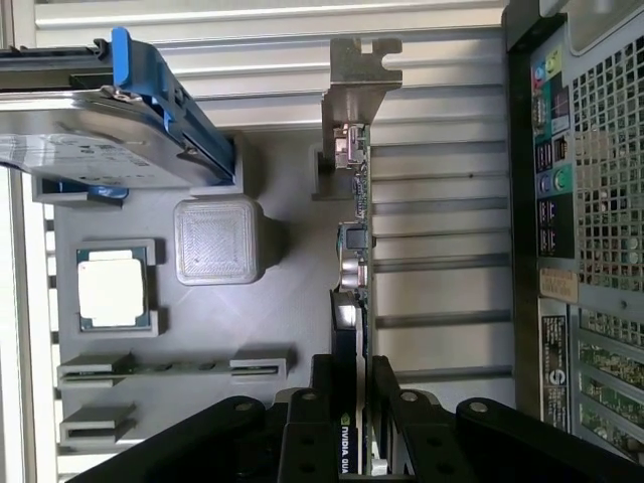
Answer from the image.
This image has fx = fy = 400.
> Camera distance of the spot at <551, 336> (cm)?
25.5 centimeters
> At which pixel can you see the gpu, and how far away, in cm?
<355, 253>, 15.9 centimeters
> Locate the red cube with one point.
not visible
